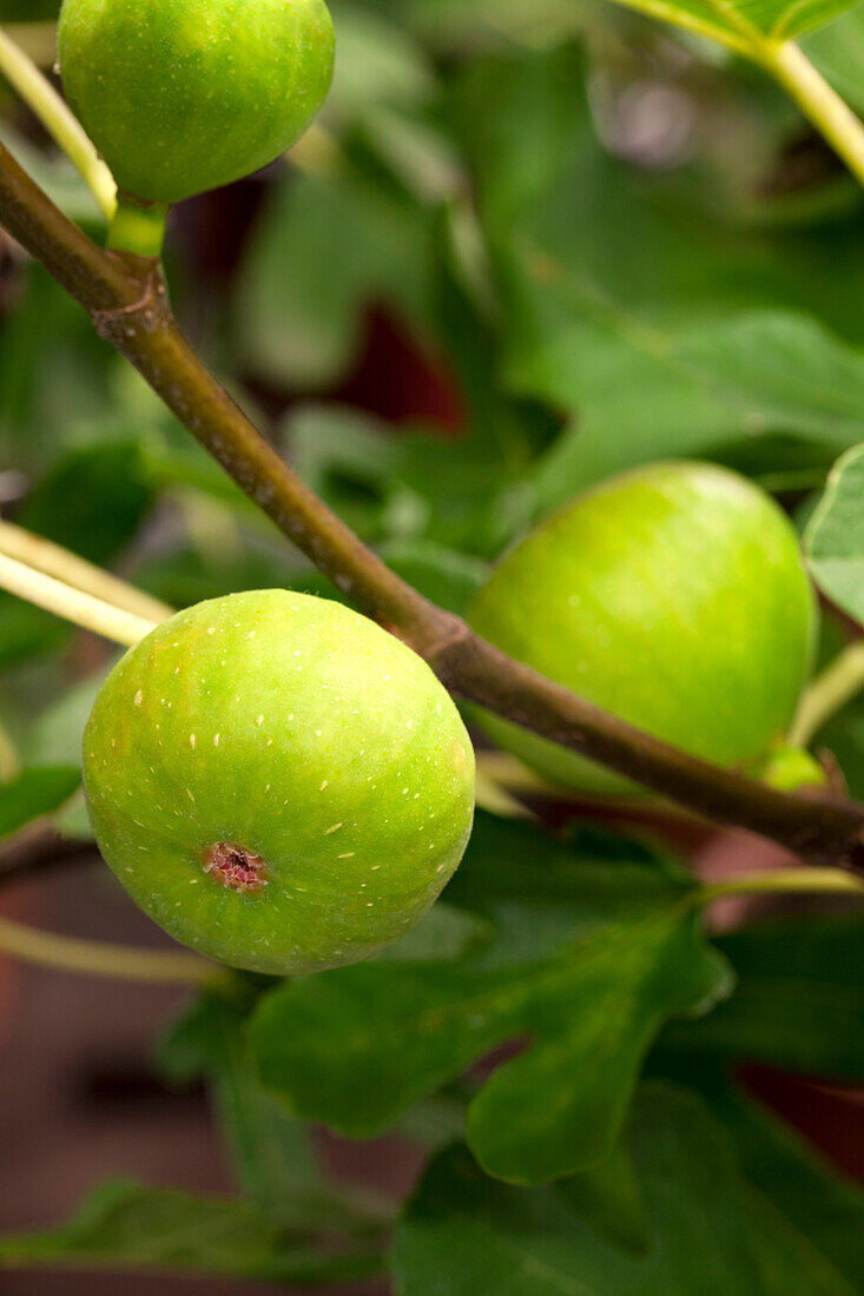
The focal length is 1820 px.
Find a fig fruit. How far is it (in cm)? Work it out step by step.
Location: (279, 780)
Edge pixels: (112, 675), (442, 885)
Apparent size = √((442 − 112)² + (885 − 675)²) = 391 px
True size ≈ 4.1 cm
Depth = focal length × true size / apparent size = 1820 × 4.1 / 391 = 19.1 cm
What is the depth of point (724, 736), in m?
0.264
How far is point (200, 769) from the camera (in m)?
0.185
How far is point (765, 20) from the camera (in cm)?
26.6
